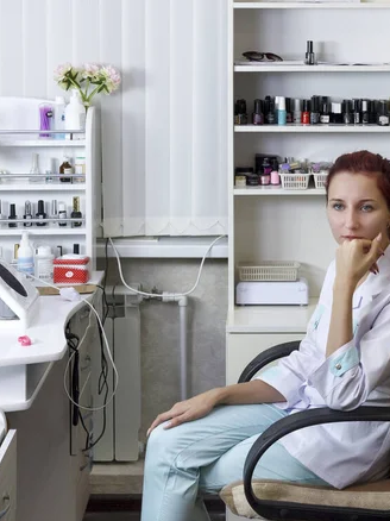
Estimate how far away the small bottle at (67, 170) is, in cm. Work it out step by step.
Edge pixels: (66, 160), (66, 182)
Real size ≈ 7.1 cm
Apparent size = 182 − 160 = 22 px
Focal length ≈ 1020 px
Distance = focal length × real size / apparent size = 1020 × 7.1 / 22 = 329.2 cm
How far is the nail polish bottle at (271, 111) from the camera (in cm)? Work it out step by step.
Edge pixels: (269, 96), (270, 124)
Real size ≈ 8.8 cm
Apparent size = √((270 − 269)² + (124 − 96)²) = 28 px
Distance = focal length × real size / apparent size = 1020 × 8.8 / 28 = 320.6 cm
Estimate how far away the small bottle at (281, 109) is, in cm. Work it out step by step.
Edge pixels: (281, 96), (282, 125)
Real size ≈ 9.1 cm
Apparent size = √((282 − 281)² + (125 − 96)²) = 29 px
Distance = focal length × real size / apparent size = 1020 × 9.1 / 29 = 320.1 cm
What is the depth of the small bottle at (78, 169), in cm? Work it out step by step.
Edge pixels: (79, 156), (79, 182)
Real size ≈ 8.3 cm
Apparent size = 182 − 156 = 26 px
Distance = focal length × real size / apparent size = 1020 × 8.3 / 26 = 325.6 cm
